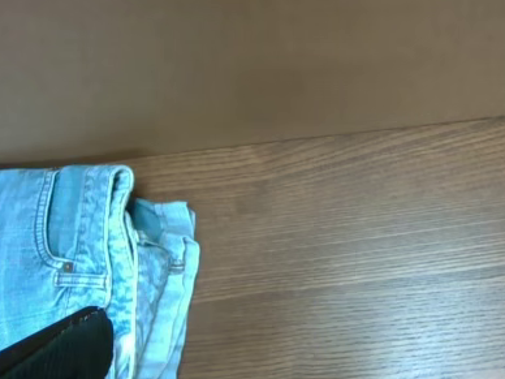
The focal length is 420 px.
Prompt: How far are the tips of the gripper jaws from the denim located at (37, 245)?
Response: 0.401 meters.

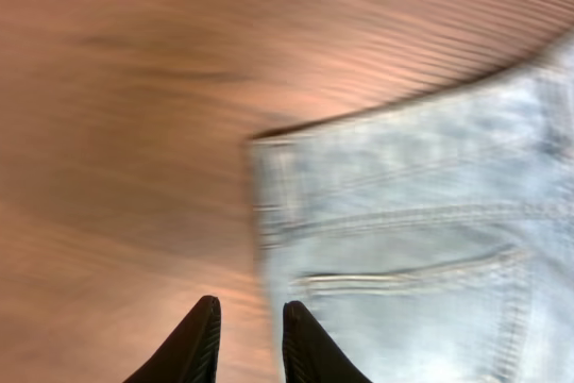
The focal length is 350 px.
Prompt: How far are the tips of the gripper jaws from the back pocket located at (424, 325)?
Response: 0.194 meters.

